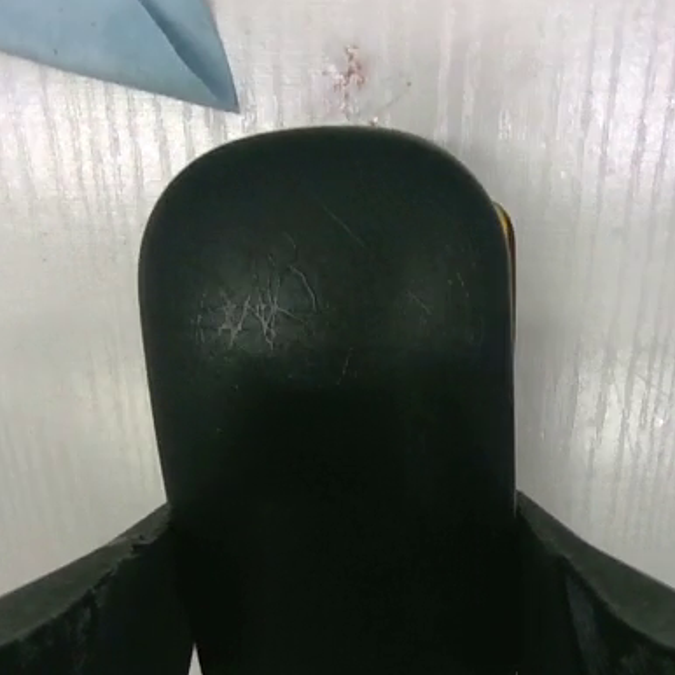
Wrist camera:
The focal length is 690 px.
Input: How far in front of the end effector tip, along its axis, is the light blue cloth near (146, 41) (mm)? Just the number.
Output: 47
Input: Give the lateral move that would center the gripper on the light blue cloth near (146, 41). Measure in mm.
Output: left: 35
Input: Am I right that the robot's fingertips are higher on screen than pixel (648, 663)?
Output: yes
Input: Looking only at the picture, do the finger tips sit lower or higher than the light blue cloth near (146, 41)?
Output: lower
